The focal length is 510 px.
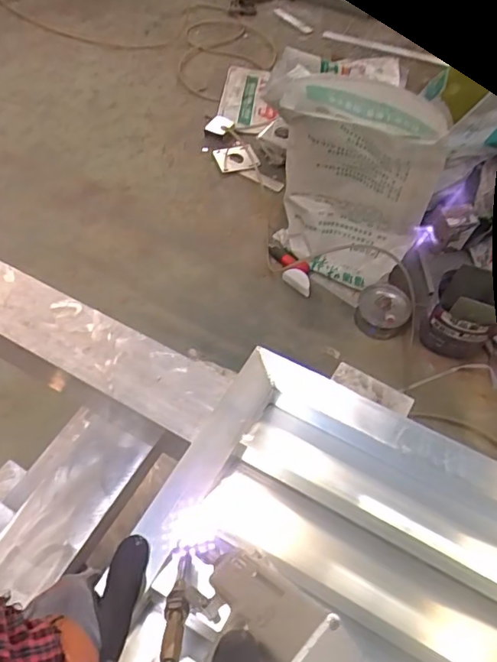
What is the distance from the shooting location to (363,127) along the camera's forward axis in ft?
4.31

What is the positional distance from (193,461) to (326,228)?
4.092 ft

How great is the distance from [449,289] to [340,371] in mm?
1021

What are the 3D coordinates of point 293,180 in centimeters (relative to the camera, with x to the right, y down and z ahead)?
(13.6, -45.8, 156.8)

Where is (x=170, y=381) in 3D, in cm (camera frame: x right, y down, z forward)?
(-10.2, 6.5, 66.7)

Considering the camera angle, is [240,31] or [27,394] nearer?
[27,394]

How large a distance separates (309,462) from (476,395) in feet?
3.62

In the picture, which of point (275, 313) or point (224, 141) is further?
point (224, 141)

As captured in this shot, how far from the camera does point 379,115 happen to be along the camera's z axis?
130.9 cm

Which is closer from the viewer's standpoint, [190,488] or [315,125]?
[190,488]

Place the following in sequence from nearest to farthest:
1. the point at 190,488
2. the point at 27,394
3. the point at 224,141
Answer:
the point at 190,488 < the point at 27,394 < the point at 224,141

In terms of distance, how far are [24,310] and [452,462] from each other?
57.9 cm

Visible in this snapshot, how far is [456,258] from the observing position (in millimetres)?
1797

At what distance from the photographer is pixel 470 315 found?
4.564 ft

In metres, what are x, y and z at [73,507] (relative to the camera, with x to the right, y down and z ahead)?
(-0.227, 0.228, 0.663)

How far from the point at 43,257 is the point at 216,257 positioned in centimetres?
58.4

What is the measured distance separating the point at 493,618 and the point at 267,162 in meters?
1.79

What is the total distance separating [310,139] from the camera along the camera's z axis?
1.45 metres

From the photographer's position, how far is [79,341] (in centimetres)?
69.5

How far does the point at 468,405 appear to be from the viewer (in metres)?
1.47

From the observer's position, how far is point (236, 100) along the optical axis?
2.21m

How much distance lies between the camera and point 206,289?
65.68 inches

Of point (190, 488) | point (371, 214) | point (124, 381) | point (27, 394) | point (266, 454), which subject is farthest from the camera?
point (371, 214)
